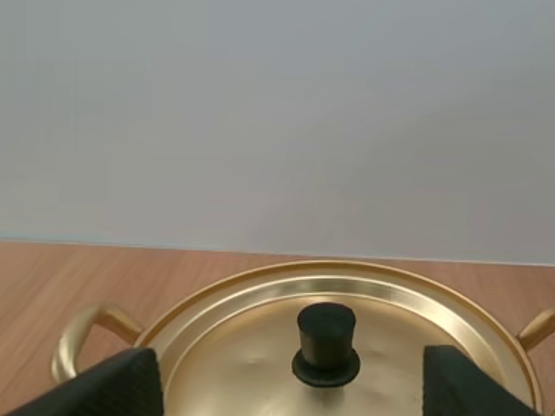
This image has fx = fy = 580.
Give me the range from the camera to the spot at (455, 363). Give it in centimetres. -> 10.0
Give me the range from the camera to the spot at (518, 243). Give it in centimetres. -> 42.6
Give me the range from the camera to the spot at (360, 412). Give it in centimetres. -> 20.6
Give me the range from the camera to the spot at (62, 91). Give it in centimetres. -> 42.6
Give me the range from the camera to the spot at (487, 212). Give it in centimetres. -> 41.8
